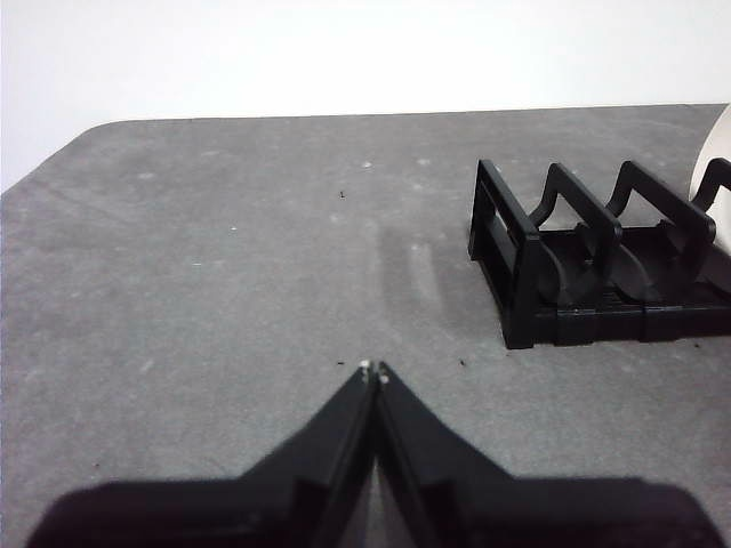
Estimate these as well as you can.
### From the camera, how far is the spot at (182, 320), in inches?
roughly 13.6 in

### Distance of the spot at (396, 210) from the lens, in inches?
roughly 19.1 in

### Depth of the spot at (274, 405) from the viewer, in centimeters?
roughly 28.2 cm

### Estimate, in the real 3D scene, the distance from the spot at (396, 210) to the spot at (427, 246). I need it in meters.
roughly 0.072 m

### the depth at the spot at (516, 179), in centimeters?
roughly 54.6 cm

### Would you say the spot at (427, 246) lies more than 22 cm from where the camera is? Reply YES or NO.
YES

